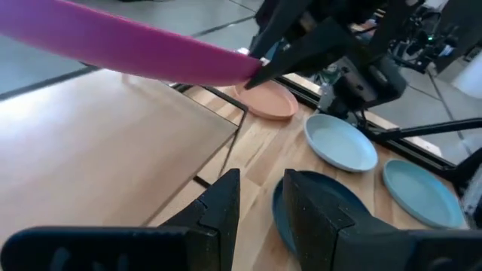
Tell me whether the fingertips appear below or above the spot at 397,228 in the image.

Above.

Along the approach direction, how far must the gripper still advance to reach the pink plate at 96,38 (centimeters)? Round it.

~1 cm.

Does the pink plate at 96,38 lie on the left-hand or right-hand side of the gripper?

Left.

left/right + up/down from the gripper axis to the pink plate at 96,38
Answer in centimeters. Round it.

Left by 7 cm, up by 6 cm.

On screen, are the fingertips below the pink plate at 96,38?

Yes.

